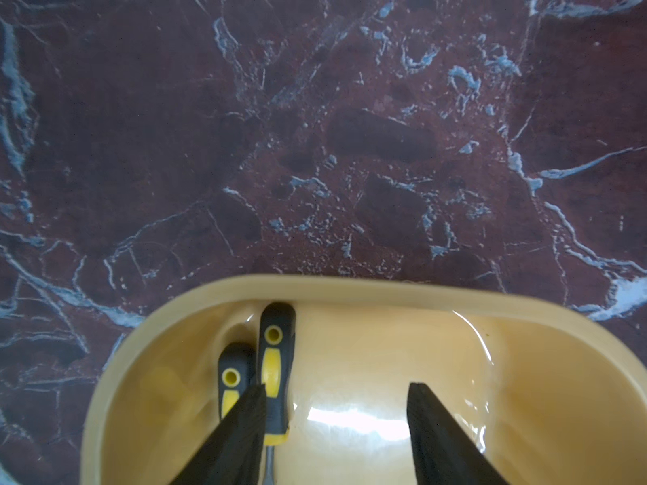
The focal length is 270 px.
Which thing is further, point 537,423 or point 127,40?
point 127,40

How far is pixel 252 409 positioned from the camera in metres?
0.08

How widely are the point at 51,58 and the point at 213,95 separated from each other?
81 mm

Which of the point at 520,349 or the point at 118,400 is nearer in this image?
the point at 118,400

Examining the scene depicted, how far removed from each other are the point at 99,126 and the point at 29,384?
13.1 cm

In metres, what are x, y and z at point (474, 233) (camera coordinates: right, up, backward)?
(0.076, 0.004, -0.132)

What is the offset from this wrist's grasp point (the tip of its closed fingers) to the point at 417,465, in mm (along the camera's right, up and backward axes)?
(25, -17, 10)

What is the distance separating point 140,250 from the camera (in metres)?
0.14

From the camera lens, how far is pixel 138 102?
13.8cm

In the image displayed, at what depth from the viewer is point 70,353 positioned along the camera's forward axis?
148 millimetres

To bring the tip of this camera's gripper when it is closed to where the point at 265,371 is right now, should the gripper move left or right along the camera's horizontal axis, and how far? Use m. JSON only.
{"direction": "left", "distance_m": 0.031}

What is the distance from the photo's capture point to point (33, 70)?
0.461 feet

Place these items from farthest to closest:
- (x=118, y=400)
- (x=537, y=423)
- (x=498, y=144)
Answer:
(x=498, y=144), (x=537, y=423), (x=118, y=400)

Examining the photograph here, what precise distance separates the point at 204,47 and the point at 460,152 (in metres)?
0.13

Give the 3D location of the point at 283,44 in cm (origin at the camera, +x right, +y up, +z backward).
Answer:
(-1.9, 9.0, -13.3)

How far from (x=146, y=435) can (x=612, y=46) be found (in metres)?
0.25

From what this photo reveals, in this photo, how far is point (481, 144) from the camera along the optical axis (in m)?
0.13

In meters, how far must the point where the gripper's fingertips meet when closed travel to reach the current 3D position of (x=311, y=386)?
0.05

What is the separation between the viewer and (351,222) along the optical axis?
13.5cm

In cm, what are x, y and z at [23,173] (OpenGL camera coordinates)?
(-15.0, 3.3, -14.4)

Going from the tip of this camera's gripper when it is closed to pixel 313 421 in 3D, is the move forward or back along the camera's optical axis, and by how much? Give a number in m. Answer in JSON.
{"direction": "forward", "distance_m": 0.043}

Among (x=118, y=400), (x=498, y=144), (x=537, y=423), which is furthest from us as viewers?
(x=498, y=144)

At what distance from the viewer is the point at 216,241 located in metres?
0.14

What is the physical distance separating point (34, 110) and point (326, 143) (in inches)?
5.73

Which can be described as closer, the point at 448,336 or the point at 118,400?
the point at 118,400

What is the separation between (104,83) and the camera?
0.455ft

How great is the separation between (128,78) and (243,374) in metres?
0.14
